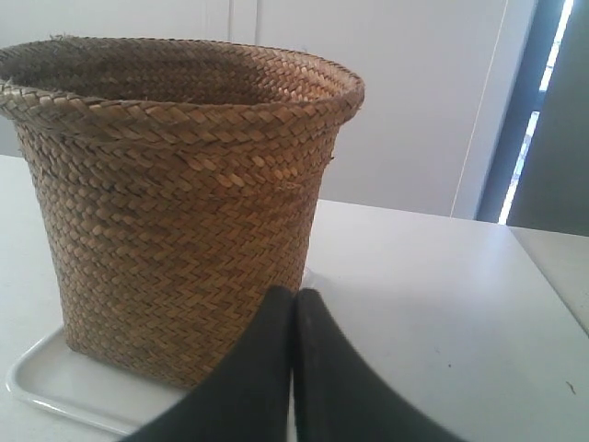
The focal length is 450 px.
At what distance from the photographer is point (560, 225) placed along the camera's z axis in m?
1.028

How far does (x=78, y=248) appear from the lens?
29.5 cm

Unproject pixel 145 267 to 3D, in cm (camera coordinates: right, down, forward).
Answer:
(-9.2, 4.1, 28.4)

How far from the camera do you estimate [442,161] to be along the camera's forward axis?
1094mm

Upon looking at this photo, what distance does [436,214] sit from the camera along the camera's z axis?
114.3cm

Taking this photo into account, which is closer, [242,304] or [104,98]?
[242,304]

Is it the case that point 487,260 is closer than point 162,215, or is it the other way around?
point 162,215

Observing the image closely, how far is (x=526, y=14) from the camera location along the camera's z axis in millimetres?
941

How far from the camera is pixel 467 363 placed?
412 mm

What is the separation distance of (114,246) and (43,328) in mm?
181

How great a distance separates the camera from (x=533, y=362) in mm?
422

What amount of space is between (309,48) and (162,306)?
0.835 meters

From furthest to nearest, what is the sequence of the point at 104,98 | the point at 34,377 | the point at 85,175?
1. the point at 104,98
2. the point at 34,377
3. the point at 85,175

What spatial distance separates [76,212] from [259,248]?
4.47 inches

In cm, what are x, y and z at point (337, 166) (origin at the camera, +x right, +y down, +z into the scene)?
(10.8, -8.7, 112.0)

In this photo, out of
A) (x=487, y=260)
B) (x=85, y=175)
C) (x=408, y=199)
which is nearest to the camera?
(x=85, y=175)

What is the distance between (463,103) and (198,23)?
62.4cm

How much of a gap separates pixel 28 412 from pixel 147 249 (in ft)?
0.522

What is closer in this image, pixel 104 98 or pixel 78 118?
pixel 78 118

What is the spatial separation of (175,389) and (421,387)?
199 millimetres

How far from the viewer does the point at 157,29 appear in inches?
40.90

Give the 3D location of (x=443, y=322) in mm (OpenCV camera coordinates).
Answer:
(152, 123, 464)

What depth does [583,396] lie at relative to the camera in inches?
15.25
